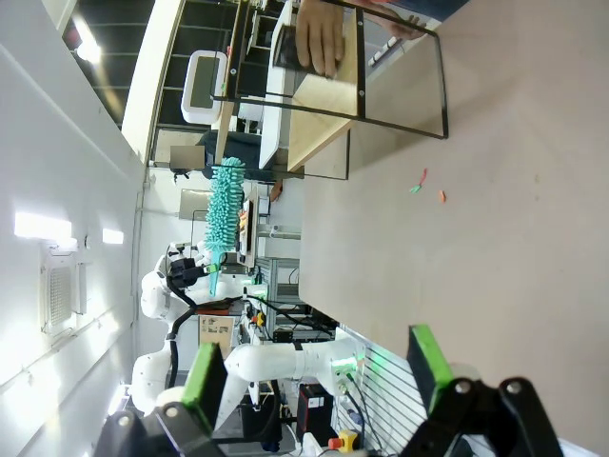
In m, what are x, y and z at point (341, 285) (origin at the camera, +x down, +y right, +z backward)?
(0.129, 0.093, -0.873)

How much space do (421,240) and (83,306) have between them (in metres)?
3.614

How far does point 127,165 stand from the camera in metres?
4.491

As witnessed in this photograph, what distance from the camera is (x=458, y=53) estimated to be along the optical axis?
0.455m

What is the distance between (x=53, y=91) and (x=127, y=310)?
3703mm

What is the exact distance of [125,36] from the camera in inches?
172.28

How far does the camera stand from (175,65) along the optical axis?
5043 millimetres

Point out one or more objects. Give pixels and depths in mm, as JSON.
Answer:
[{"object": "shelf", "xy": [324, 94], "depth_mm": 580}]

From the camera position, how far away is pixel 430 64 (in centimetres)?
52.8

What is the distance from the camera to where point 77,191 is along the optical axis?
2.869 metres

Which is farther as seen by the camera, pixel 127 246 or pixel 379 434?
pixel 127 246

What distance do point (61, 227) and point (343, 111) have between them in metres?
3.072

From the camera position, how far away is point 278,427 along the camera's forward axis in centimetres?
260.4

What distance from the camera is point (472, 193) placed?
0.440 meters

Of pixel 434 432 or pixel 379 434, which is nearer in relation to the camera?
pixel 434 432

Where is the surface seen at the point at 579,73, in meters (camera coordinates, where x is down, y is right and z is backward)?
(-0.175, 0.297, -0.253)

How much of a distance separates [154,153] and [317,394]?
15.056 ft
